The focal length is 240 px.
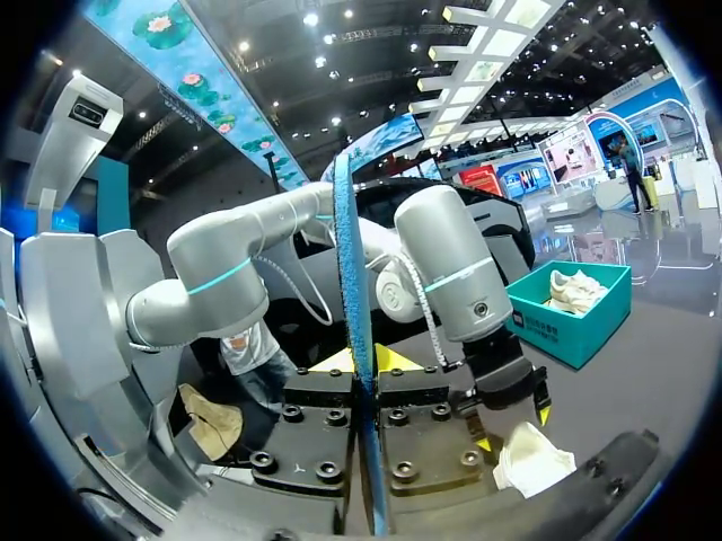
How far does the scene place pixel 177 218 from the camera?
17.067 feet

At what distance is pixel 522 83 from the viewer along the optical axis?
487.9 cm

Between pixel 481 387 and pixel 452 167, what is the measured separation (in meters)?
7.682

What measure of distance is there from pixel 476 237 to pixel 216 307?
1.185 feet

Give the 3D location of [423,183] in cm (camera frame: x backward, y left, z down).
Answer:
(-259.6, -65.7, -88.0)

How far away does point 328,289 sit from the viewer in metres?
2.615

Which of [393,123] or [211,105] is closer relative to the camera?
[211,105]

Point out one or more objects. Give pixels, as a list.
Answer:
- insole [352,339]
- shoe [530,457]

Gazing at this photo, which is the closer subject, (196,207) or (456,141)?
(196,207)

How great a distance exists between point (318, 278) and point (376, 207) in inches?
42.13

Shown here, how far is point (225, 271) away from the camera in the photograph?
0.990ft

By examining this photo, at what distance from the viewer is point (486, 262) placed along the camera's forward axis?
9.94 inches

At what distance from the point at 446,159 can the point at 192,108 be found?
7.337 meters

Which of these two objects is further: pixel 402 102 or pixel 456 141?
pixel 456 141

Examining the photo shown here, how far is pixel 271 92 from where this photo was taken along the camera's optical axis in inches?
171.10

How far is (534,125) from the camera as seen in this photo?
6001 mm

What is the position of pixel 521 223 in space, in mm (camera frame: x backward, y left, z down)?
(-2694, -2078, -483)

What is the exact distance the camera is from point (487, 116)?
631.9 centimetres
